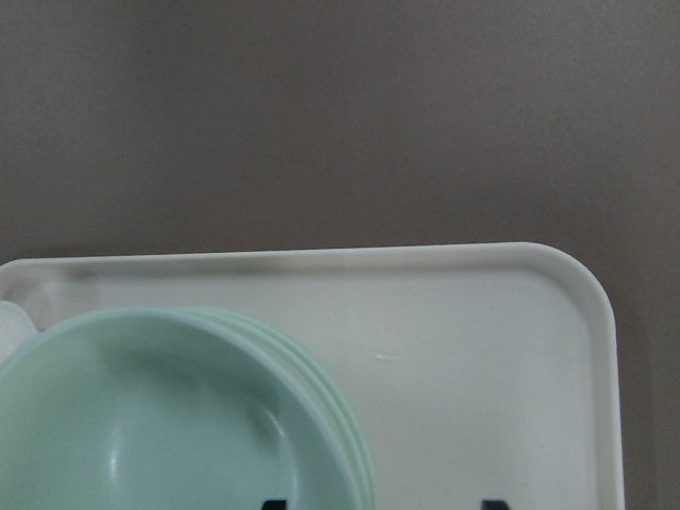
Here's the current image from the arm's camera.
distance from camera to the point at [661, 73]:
0.21 m
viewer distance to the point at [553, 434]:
0.20 m
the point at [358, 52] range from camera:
0.23 m
